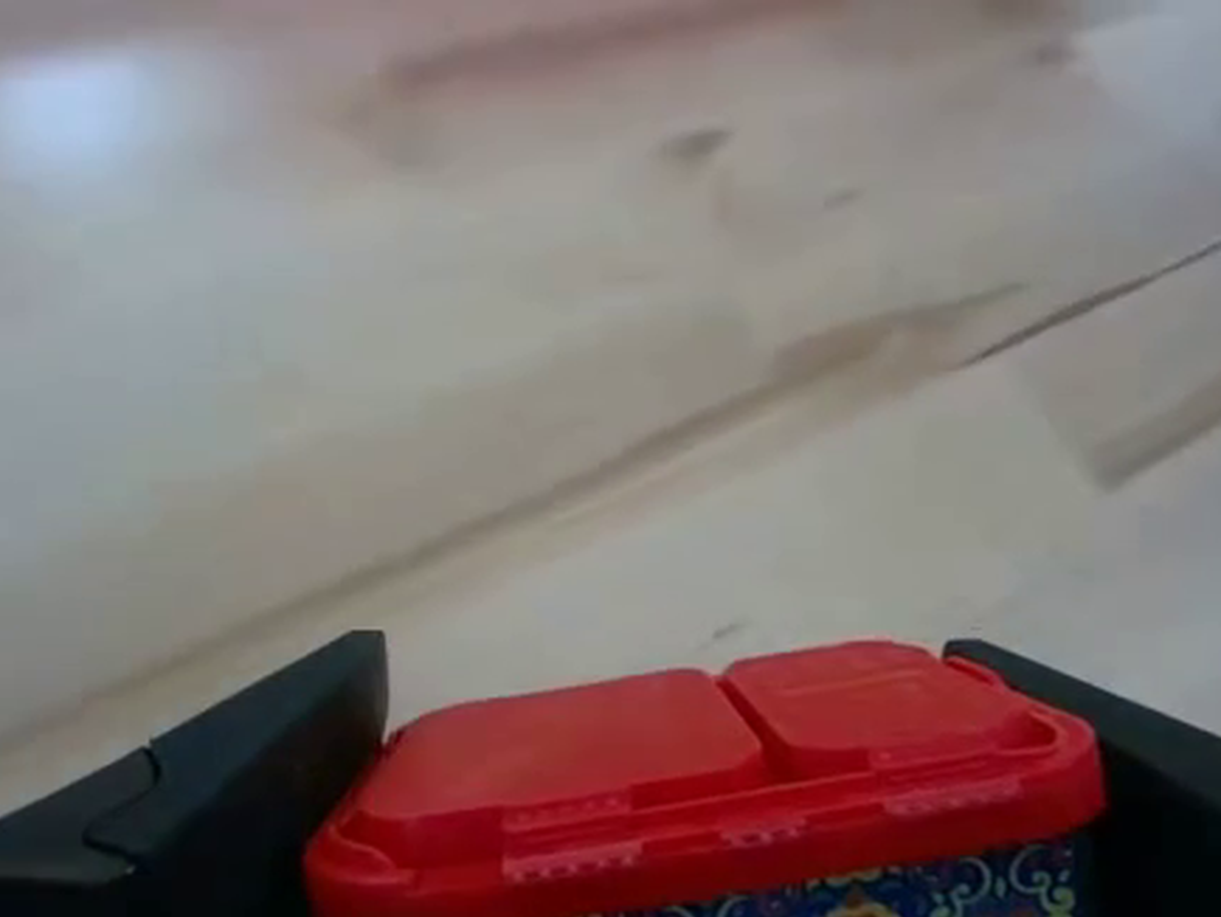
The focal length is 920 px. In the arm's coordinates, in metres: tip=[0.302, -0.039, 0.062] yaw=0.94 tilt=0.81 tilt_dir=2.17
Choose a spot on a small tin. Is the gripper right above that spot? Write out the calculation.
Small tin: pixel (716, 817)
Going straight down, the gripper lands at: (669, 673)
Gap right in the picture: about -0.012 m (measured parallel to the ground, though from here the point appears right of the landing spot)
Gap up in the picture: about -0.020 m
Picture right, in the arm's axes = (cos(yaw), sin(yaw)) = (cos(0.94), sin(0.94)) = (0.590, 0.808)
Picture up, in the arm's axes = (-sin(yaw), cos(yaw)) = (-0.808, 0.590)
Move = gap right * picture right + gap up * picture up = -0.012 * (0.590, 0.808) + (-0.020) * (-0.808, 0.590) = (0.009, -0.021) m
Goal = tip + move = (0.302, -0.039) + (0.009, -0.021) = (0.311, -0.060) m
Distance to move = sqrt(0.009^2 + (-0.021)^2) = 0.023 m
Lined up (within 0.02 m)? 0.023 >= 0.02, so no
